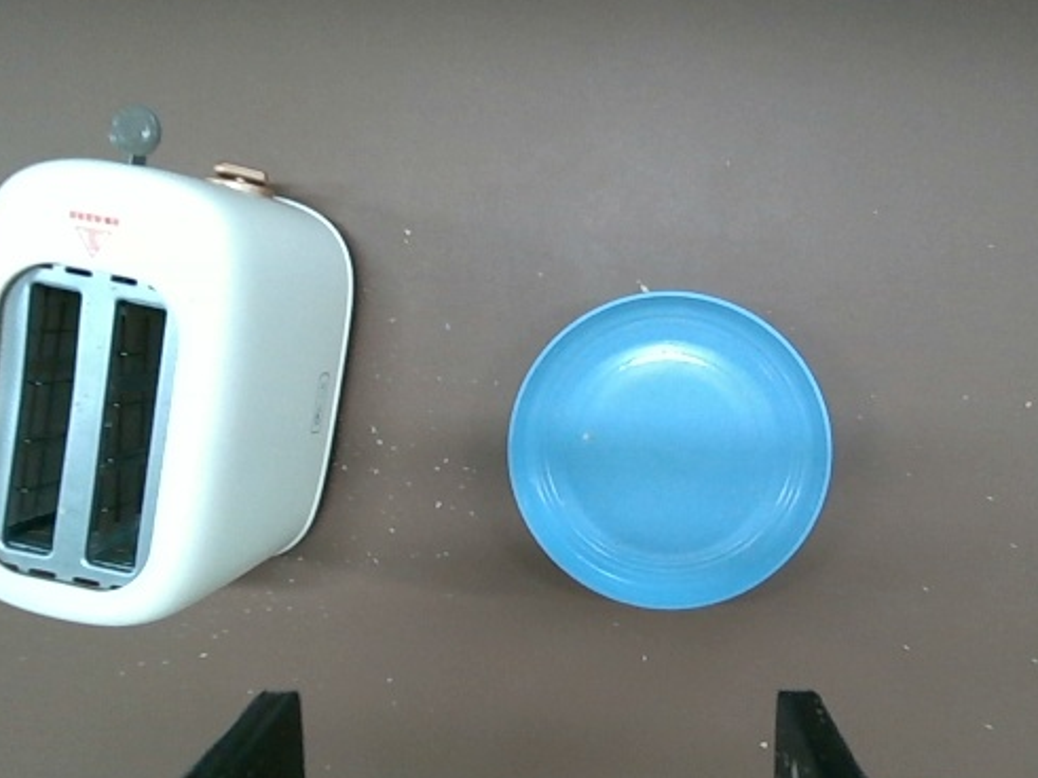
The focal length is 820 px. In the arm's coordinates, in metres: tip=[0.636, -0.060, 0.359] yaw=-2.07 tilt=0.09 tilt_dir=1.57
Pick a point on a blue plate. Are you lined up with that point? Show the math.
Blue plate: pixel (666, 421)
Going straight down, the gripper lands at: (622, 424)
Gap right in the picture ≈ 0.027 m
Gap up in the picture ≈ 0.002 m
Picture right, in the arm's axes = (cos(yaw), sin(yaw)) = (cos(-2.07), sin(-2.07)) = (-0.479, -0.878)
Picture up, in the arm's axes = (-sin(yaw), cos(yaw)) = (0.878, -0.479)
Move = gap right * picture right + gap up * picture up = 0.027 * (-0.479, -0.878) + 0.002 * (0.878, -0.479) = (-0.011, -0.025) m
New position = tip + move = (0.636, -0.060) + (-0.011, -0.025) = (0.625, -0.085) m
Distance to move = sqrt((-0.011)^2 + (-0.025)^2) = 0.027 m
Lined up (within 0.02 m)? 0.027 >= 0.02, so no
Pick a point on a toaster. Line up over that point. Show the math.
Toaster: pixel (159, 316)
Going straight down, the gripper lands at: (622, 424)
Gap right in the picture ≈ -0.217 m
Gap up in the picture ≈ 0.076 m
Picture right, in the arm's axes = (cos(yaw), sin(yaw)) = (cos(-2.07), sin(-2.07)) = (-0.479, -0.878)
Picture up, in the arm's axes = (-sin(yaw), cos(yaw)) = (0.878, -0.479)
Move = gap right * picture right + gap up * picture up = -0.217 * (-0.479, -0.878) + 0.076 * (0.878, -0.479) = (0.171, 0.154) m
New position = tip + move = (0.636, -0.060) + (0.171, 0.154) = (0.807, 0.094) m
Distance to move = sqrt(0.171^2 + 0.154^2) = 0.230 m
Lined up to begin with (within 0.02 m)? 0.230 >= 0.02, so no
